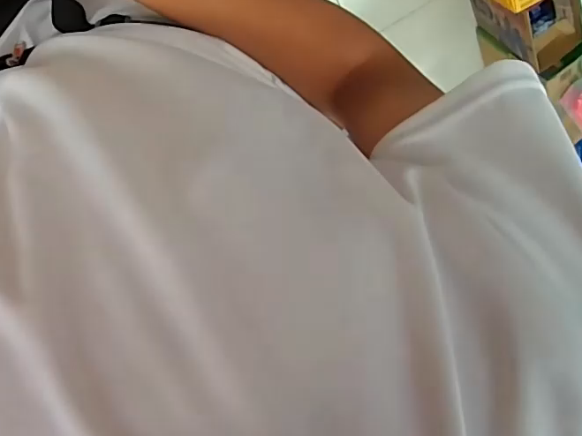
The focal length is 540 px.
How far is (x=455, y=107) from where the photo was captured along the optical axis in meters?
0.28

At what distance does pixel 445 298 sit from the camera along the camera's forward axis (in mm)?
198

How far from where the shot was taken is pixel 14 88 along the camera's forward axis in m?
0.33

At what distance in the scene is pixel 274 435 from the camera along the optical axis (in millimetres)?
172

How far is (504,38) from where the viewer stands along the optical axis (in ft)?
5.06

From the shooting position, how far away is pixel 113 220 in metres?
0.23

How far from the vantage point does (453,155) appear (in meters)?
0.27

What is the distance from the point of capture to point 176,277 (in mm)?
208
